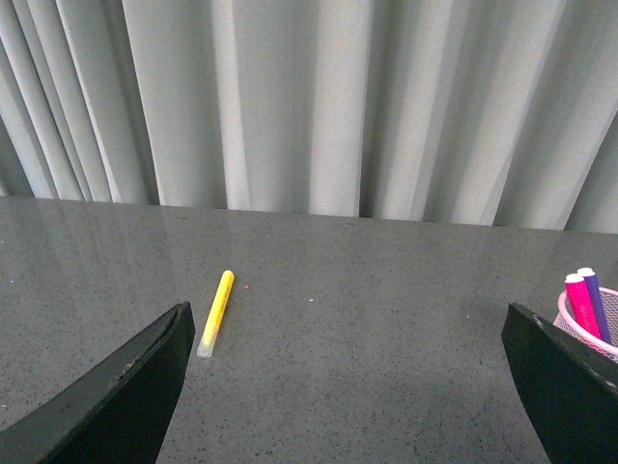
Input: Range to the yellow pen at column 217, row 311 (centimetres)?
Output: 44cm
Input: I need to know which is nearer the camera, the table at column 386, row 330 or the pink pen at column 579, row 303.
Output: the pink pen
Input: i need the depth for the surface at column 300, row 342
Measure in centimetres.
Output: 42cm
Input: Out of the surface at column 48, row 390 and the surface at column 291, row 72, which is closer in?
Output: the surface at column 48, row 390
